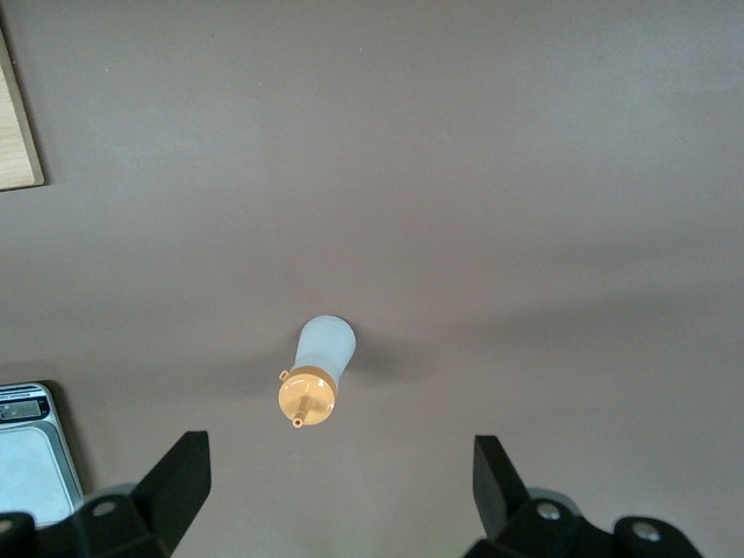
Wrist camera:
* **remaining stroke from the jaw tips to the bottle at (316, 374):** 25.1 cm.
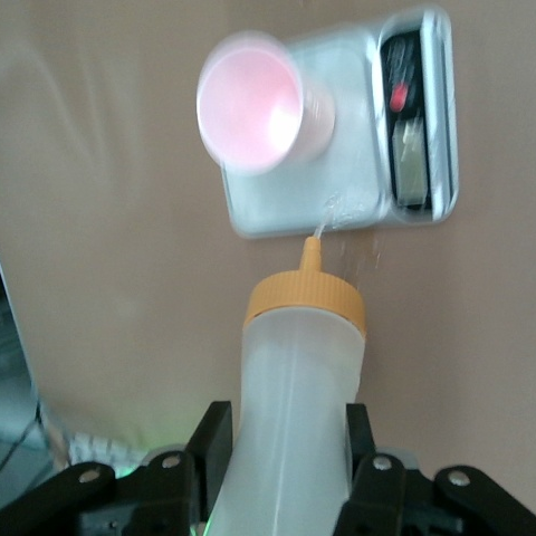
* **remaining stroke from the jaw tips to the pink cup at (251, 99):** 14.5 cm.
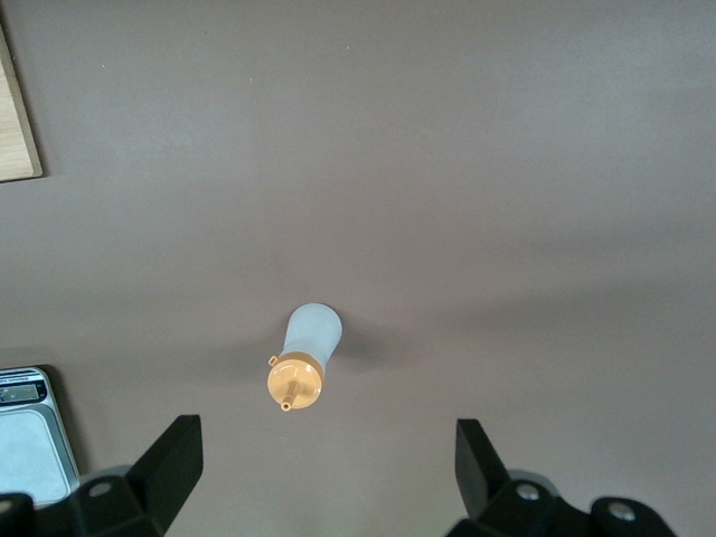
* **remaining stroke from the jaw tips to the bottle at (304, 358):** 25.7 cm.
